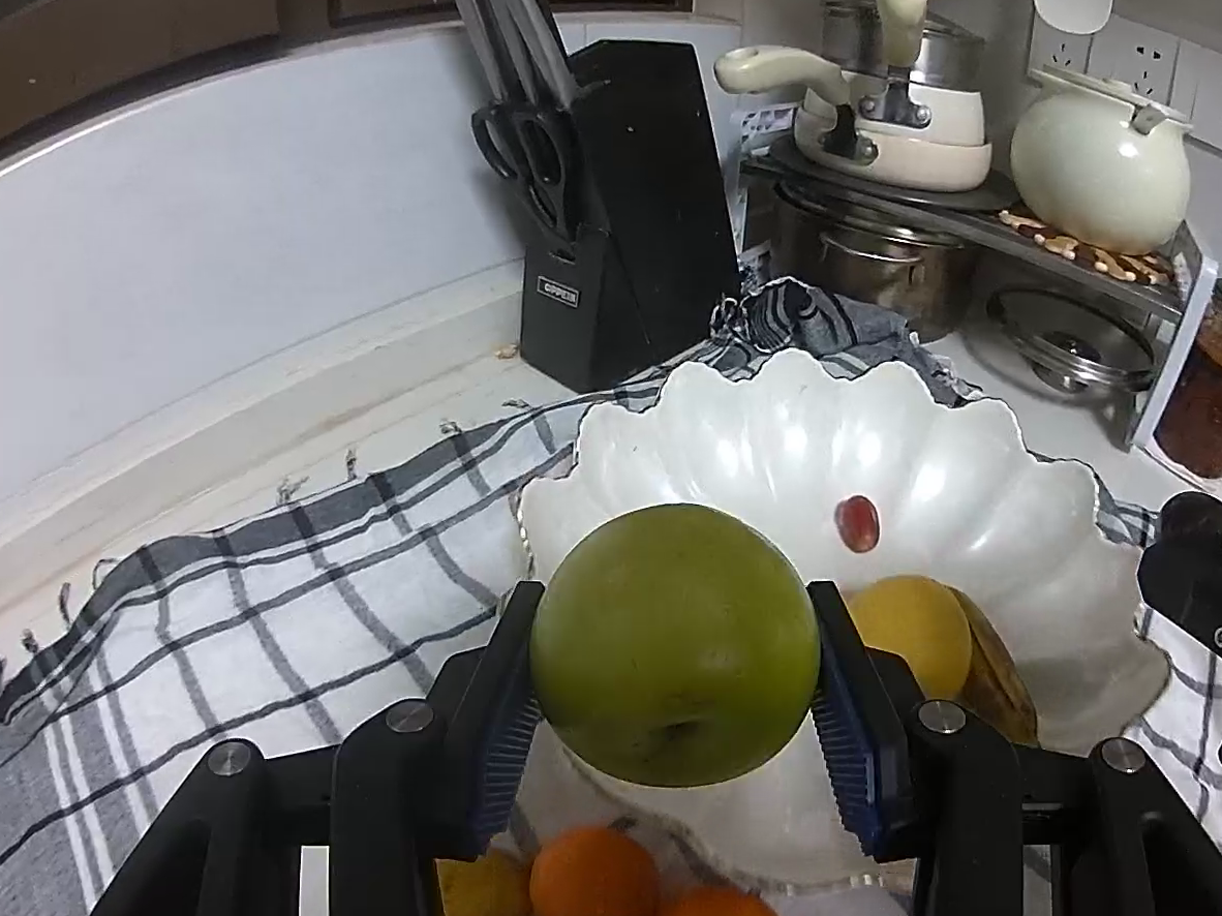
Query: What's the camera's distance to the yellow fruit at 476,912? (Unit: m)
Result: 0.157 m
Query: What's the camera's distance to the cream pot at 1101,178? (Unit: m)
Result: 0.360 m
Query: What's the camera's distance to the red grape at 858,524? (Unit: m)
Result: 0.323 m
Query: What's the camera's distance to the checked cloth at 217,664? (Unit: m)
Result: 0.245 m
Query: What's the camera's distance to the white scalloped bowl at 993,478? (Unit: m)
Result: 0.320 m
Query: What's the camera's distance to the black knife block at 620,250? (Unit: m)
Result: 0.385 m
